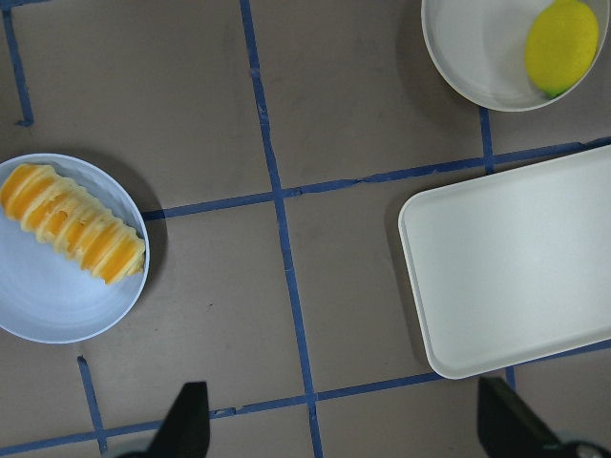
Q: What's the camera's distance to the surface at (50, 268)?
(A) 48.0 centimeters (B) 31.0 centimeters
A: (A) 48.0 centimeters
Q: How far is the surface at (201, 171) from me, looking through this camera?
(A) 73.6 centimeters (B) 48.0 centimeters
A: (B) 48.0 centimeters
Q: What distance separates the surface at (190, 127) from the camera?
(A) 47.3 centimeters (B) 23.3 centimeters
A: (A) 47.3 centimeters
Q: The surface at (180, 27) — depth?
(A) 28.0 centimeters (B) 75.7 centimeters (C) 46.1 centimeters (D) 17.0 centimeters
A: (C) 46.1 centimeters
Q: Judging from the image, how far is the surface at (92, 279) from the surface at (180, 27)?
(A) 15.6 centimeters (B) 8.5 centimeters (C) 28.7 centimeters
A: (C) 28.7 centimeters
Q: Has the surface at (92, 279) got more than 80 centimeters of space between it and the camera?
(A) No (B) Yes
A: (A) No
